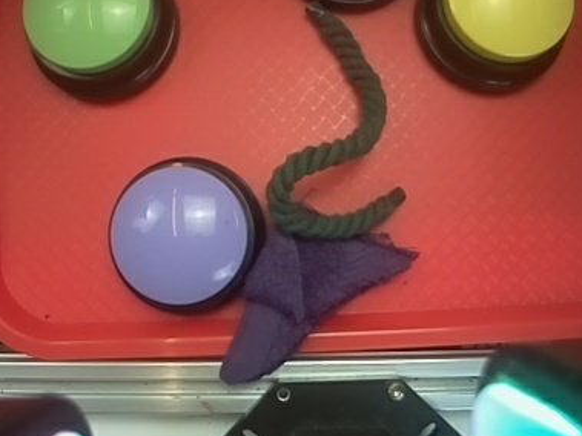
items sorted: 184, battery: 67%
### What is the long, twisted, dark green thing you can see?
It's a piece of rope.

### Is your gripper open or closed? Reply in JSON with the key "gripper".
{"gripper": "open"}

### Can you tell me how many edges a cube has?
A cube has 12 edges.

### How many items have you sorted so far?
I have sorted 184 items so far.

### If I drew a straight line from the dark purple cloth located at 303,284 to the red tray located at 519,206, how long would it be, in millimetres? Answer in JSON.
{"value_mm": 135}

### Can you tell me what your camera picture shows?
A red tray holds several round buttons with black bases, a twisted dark green rope and a dark purple cloth that hangs over the tray's edge.

